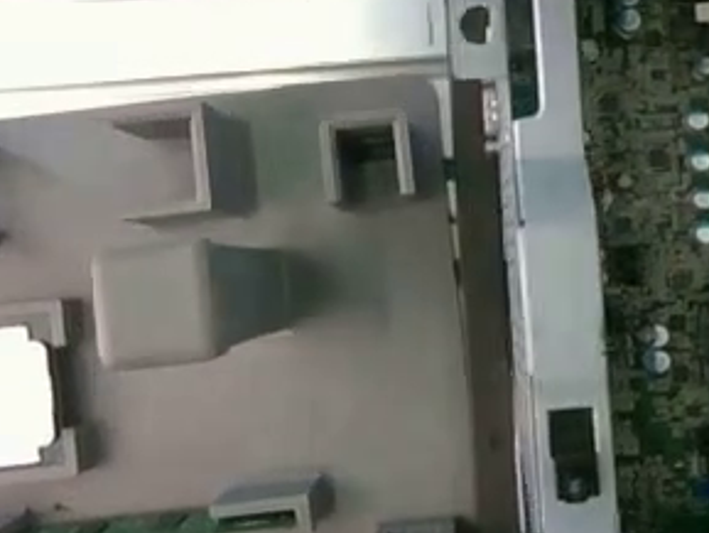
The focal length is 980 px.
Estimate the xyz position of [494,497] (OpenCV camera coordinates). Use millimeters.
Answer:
(53, 86, 363)

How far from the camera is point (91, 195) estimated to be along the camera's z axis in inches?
15.10

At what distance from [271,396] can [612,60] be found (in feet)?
0.588

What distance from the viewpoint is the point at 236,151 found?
367 millimetres

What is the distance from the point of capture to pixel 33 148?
15.22 inches

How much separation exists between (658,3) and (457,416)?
172mm

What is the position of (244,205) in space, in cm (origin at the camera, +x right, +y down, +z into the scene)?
(-4.0, -2.3, 37.5)

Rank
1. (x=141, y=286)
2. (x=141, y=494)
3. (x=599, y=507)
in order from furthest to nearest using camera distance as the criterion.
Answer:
(x=141, y=494), (x=141, y=286), (x=599, y=507)

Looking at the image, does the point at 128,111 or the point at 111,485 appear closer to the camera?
the point at 128,111

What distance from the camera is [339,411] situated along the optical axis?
374mm

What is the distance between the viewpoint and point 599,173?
349 millimetres

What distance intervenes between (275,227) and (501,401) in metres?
0.107

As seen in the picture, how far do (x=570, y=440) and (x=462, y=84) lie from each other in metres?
0.183

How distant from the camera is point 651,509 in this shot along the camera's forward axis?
0.348 meters

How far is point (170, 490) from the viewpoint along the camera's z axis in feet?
1.254

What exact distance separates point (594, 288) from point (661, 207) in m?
0.161

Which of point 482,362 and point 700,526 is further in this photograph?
point 482,362

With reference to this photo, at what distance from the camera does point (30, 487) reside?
15.29 inches

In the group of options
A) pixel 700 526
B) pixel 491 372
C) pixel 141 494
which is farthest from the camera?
pixel 141 494

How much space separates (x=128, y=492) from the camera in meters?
0.384

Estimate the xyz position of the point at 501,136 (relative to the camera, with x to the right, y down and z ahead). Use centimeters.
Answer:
(3.6, -3.2, 23.3)

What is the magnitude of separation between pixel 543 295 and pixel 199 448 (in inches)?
8.29

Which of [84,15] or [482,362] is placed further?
[84,15]
